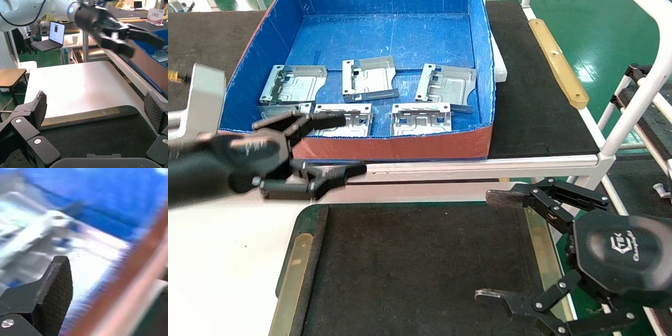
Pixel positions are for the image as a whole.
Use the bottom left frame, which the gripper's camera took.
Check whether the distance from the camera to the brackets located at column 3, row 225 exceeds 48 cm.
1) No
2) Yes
1)
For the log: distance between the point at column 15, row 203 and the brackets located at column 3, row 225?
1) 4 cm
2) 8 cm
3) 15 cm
2)
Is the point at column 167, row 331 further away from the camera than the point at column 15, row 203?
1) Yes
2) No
1)
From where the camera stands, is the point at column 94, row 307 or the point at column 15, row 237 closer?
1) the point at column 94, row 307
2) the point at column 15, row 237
1)
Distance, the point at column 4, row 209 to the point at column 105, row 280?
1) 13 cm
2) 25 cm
2)
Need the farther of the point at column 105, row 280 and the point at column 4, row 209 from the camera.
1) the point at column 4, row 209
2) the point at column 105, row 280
1)
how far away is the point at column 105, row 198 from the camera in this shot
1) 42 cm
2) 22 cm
1)
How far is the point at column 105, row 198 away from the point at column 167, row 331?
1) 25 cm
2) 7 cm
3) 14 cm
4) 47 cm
1)
